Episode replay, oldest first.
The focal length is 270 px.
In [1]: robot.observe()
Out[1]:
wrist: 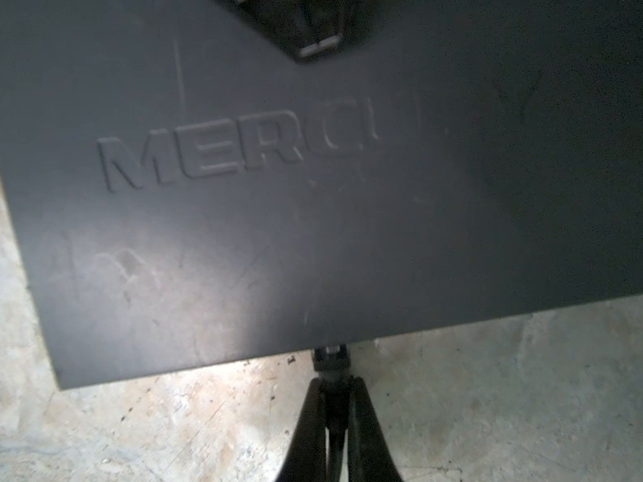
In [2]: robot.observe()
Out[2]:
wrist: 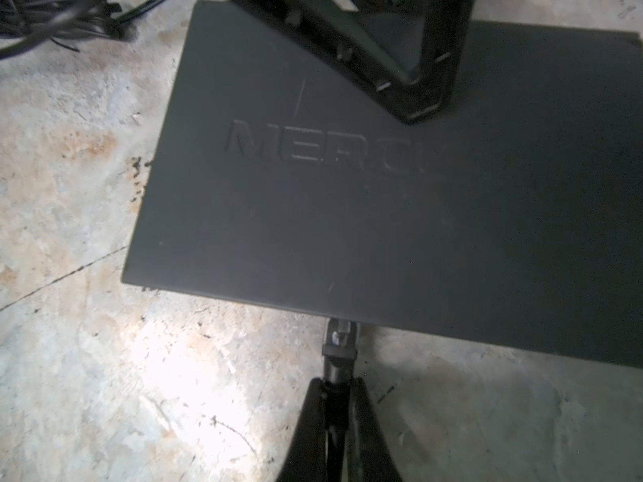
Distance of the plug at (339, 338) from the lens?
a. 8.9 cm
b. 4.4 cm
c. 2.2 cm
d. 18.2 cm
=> a.
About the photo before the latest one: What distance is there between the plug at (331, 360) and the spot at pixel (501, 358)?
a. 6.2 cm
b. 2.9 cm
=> a.
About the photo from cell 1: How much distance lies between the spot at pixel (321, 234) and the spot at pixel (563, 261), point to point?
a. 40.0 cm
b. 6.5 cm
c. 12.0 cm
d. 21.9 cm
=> b.
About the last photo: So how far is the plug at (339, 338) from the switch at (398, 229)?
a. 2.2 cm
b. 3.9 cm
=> b.
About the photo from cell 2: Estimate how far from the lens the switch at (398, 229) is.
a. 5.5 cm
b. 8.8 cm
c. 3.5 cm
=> b.
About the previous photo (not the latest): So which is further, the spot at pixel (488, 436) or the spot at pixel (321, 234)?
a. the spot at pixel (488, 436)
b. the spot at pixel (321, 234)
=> a.
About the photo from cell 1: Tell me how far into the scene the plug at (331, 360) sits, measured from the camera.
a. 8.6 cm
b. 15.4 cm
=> a.
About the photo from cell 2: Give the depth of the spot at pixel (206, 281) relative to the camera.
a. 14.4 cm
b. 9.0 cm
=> b.
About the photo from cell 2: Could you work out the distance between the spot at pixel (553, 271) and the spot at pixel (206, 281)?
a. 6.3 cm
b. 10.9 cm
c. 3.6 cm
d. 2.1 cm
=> b.
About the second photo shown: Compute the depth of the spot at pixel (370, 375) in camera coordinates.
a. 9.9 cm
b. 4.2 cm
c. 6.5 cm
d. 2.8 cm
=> a.
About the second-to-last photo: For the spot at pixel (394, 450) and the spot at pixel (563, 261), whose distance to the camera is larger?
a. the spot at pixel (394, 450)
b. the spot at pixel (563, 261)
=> a.
